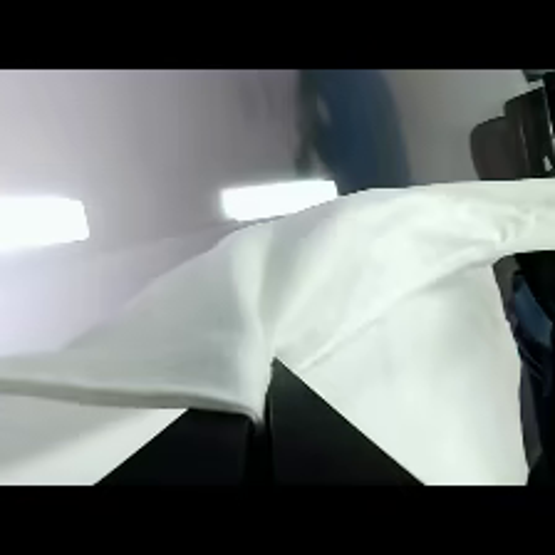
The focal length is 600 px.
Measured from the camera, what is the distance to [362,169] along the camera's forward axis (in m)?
0.500

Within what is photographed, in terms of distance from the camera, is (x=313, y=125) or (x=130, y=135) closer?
(x=130, y=135)

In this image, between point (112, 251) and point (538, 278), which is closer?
point (112, 251)

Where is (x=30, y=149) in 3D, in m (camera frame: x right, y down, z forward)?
(-0.104, -0.063, 0.272)

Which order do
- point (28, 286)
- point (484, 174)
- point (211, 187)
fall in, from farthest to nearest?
point (484, 174)
point (211, 187)
point (28, 286)

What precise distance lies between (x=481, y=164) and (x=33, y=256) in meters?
0.583

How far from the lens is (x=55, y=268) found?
0.276 metres

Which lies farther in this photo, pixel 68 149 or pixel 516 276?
pixel 516 276

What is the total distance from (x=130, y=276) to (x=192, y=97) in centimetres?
12.1

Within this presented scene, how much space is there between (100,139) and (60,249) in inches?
2.48

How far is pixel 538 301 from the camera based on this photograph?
30.87 inches

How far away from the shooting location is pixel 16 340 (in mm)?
257

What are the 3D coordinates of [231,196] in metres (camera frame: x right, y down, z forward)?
(-0.017, -0.057, 0.376)

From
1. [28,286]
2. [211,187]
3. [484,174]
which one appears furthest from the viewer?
[484,174]

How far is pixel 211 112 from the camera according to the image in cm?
36.9

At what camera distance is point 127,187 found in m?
0.314

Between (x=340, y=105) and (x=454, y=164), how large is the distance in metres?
0.220

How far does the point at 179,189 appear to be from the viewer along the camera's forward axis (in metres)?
0.343

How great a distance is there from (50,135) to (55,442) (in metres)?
0.142

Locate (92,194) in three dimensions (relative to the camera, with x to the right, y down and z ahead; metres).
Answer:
(-0.083, -0.046, 0.298)

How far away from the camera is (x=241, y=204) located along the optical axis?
1.252ft

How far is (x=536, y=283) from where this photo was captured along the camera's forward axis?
79.3cm

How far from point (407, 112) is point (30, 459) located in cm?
47.8
